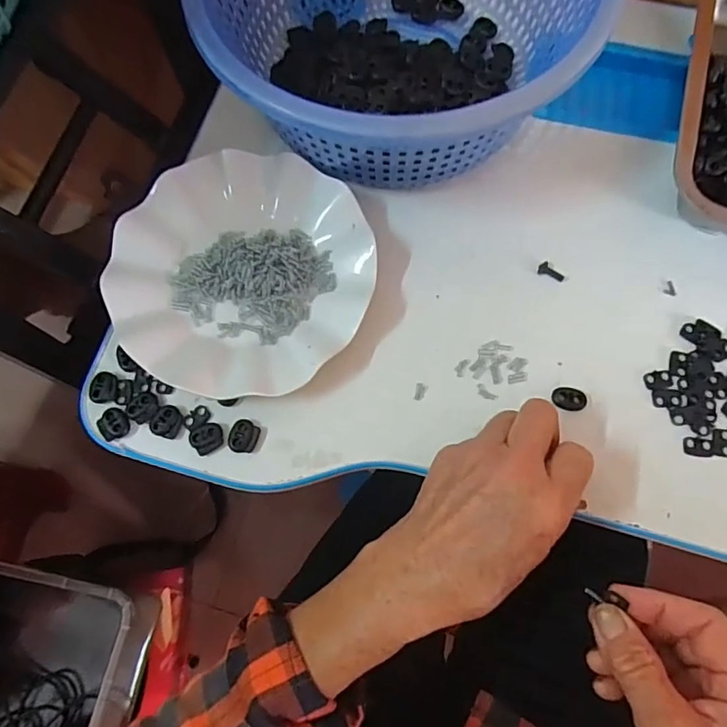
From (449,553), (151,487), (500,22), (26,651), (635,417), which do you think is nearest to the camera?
(449,553)

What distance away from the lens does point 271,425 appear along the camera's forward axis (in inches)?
13.68

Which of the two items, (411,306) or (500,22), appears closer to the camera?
(411,306)

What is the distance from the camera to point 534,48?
42.0 cm

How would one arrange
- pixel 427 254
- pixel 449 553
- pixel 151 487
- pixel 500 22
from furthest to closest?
pixel 151 487
pixel 500 22
pixel 427 254
pixel 449 553

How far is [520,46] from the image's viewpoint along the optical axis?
1.420ft

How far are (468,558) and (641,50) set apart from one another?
46.3 cm

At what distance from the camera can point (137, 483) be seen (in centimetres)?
107.9

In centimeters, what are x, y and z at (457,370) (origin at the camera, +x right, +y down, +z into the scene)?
(6.4, 0.5, 35.6)

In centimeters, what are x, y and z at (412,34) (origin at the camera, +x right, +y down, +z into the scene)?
(4.1, -27.6, 44.2)

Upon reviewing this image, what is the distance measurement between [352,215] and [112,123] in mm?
314

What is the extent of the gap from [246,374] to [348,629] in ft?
0.543

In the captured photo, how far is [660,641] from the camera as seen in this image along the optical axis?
275mm

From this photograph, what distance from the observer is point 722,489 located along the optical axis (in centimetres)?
32.9

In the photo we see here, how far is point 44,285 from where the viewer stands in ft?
1.759

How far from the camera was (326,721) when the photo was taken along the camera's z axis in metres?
0.278

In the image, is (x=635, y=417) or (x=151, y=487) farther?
(x=151, y=487)

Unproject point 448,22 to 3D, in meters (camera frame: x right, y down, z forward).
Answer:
(0.073, -0.294, 0.454)

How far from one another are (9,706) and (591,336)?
699mm

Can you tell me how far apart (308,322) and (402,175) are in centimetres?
12.3

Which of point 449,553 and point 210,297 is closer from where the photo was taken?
point 449,553

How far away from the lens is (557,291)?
0.372 metres

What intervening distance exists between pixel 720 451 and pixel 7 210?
580mm
